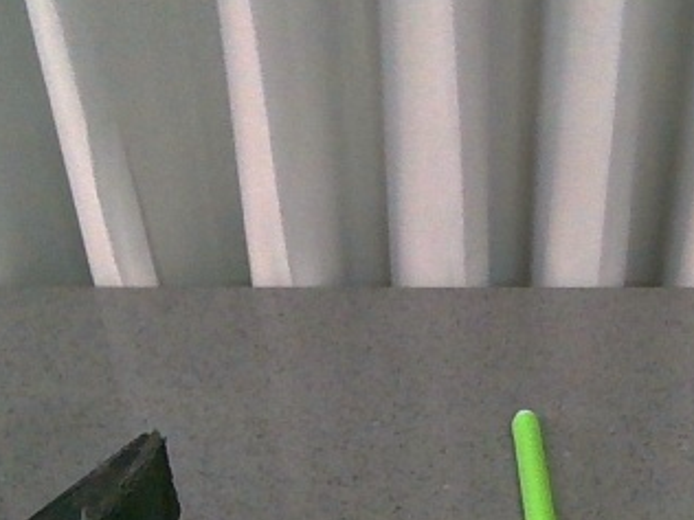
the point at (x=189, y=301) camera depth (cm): 67.3
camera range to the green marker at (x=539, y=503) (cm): 44.1
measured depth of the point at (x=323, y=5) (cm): 60.3
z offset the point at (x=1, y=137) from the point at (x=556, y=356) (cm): 10.7
